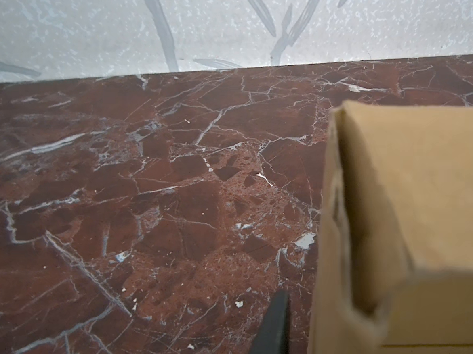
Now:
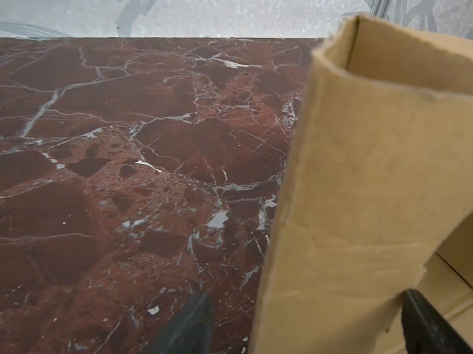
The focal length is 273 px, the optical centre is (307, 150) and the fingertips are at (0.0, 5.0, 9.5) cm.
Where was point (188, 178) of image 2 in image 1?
[290, 196]
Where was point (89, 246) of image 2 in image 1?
[212, 236]
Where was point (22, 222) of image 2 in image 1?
[182, 207]
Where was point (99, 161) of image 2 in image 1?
[233, 169]
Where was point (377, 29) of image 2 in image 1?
[352, 127]
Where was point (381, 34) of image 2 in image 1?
[353, 134]
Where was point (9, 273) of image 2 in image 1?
[168, 242]
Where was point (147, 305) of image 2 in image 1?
[236, 297]
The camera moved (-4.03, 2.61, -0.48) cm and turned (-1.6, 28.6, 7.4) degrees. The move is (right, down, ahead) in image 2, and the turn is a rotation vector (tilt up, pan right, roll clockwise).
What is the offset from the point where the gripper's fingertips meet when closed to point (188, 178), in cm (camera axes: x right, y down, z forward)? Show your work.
In image 1: (290, 196)
Lens distortion: small
Corrected for the turn = (290, 196) rotated by (1.6, -28.6, -7.4) degrees = (144, 207)
Parallax in x = 144 − 188 = -44 px
Pixels from centre = 144 − 307 = -163 px
Depth = (focal length × move right − pixels from centre × move ahead) / parallax = (273 × (-4.03) − (-163) × (-0.48)) / (-44) = (-1100.19 − 78.24) / (-44) = -1178.43 / (-44) = 26.8 cm
Right of the camera ≈ -11.8 cm
Down from the camera ≈ 2.6 cm
From the fingertips = (right, down, depth) − fingertips = (-11.8, 2.6, 26.8) − (0.0, 5.0, 9.5) = (-11.8, -2.4, 17.3) cm
Is that point where the fingertips would close? no
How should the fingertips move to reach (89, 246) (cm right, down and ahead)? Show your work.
In image 1: (212, 236)
Lens distortion: small
Corrected for the turn = (212, 236) rotated by (1.6, -28.6, -7.4) degrees = (29, 285)
Parallax in x = 29 − 89 = -60 px
Pixels from centre = 29 − 307 = -278 px
Depth = (focal length × move right − pixels from centre × move ahead) / parallax = (273 × (-4.03) − (-278) × (-0.48)) / (-60) = (-1100.19 − 133.44) / (-60) = -1233.63 / (-60) = 20.6 cm
Right of the camera ≈ -16.6 cm
Down from the camera ≈ 6.8 cm
From the fingertips = (right, down, depth) − fingertips = (-16.6, 6.8, 20.6) − (0.0, 5.0, 9.5) = (-16.6, 1.8, 11.1) cm
Is that point where the fingertips would close? no
